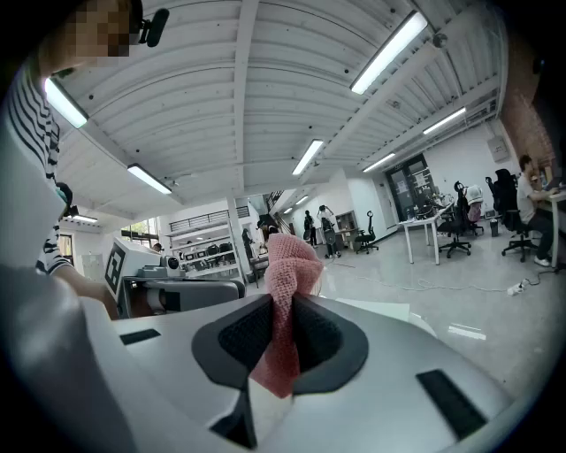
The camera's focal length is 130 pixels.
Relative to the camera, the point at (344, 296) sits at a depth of 66.8 in.
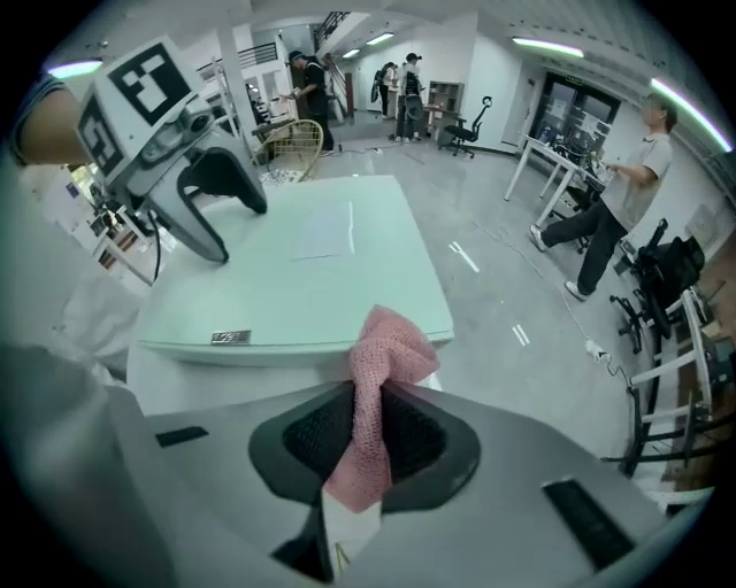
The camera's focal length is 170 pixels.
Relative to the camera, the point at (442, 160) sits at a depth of 81.6 in.
